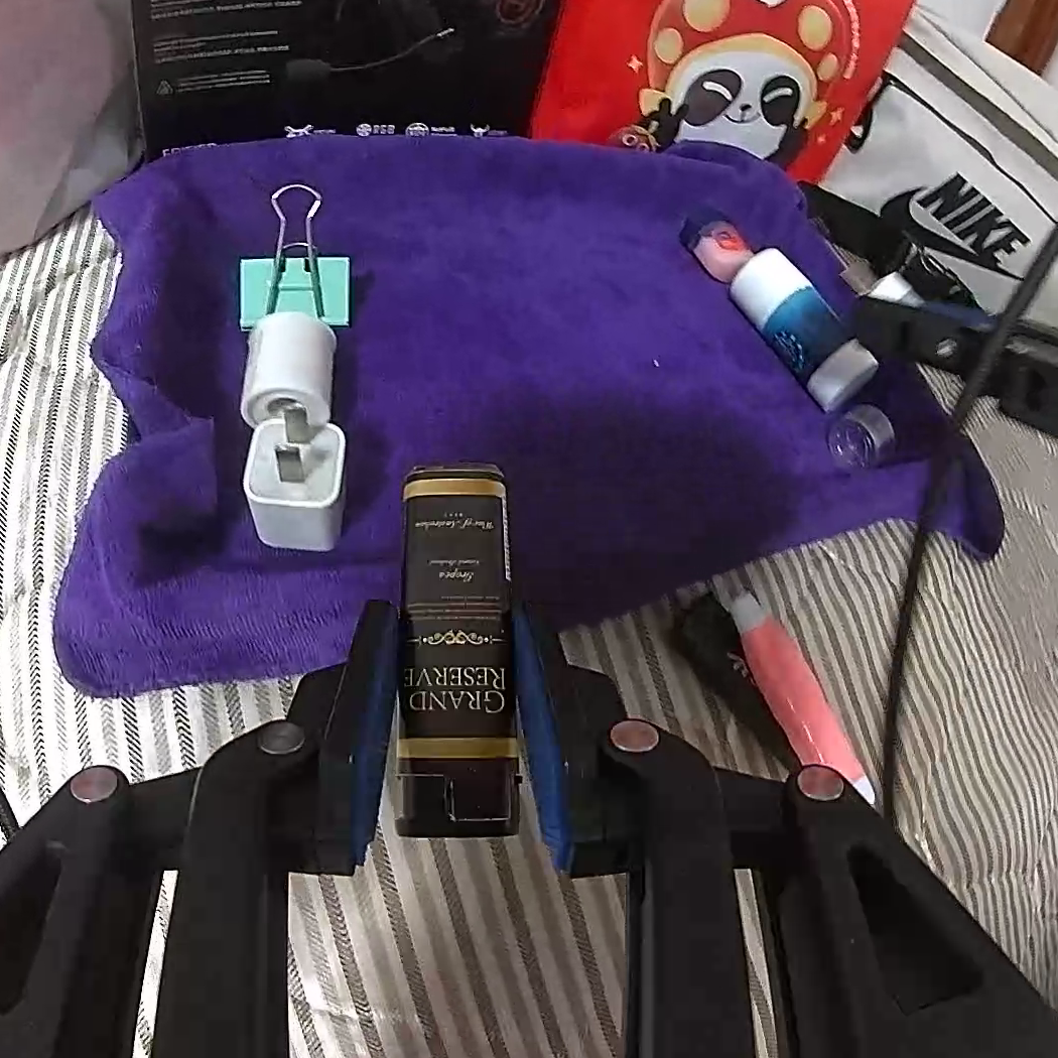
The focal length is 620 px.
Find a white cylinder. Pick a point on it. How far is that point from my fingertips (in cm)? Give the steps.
Where the fingertips would meet: at (451, 622), depth ≈ 13.1 cm
White cylinder: at (292, 347), depth ≈ 18.7 cm
Ahead = object depth - fingertip depth = 18.7 - 13.1 = 5.6 cm
Right of the fingertips ≈ -5.0 cm
Down from the fingertips ≈ -7.0 cm
Distance = sqrt(ahead^2 + right^2 + down^2) = sqrt(5.6^2 + (-5.0)^2 + (-7.0)^2) = 10.3 cm
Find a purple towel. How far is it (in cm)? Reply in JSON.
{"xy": [539, 327], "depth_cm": 24.7}
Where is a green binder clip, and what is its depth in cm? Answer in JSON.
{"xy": [281, 282], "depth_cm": 21.8}
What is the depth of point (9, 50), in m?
0.147
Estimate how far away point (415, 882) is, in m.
0.138
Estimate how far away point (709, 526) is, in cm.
20.8
